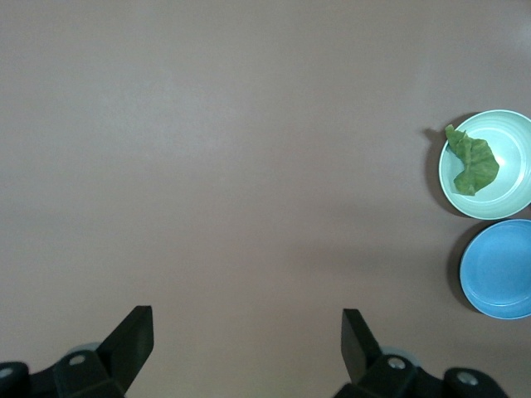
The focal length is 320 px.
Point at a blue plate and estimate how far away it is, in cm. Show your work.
Pixel: (496, 257)
Opposite edges: (495, 224), (495, 317)
Size in the image = 317 − 224 = 93 px
Physical size ≈ 18.3 cm
Depth = focal length × physical size / size in the image = 320 × 18.3 / 93 = 63.0 cm
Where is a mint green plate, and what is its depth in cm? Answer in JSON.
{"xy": [506, 128], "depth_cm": 58.0}
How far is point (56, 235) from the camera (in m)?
0.625
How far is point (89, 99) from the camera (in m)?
0.591
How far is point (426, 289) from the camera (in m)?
0.635
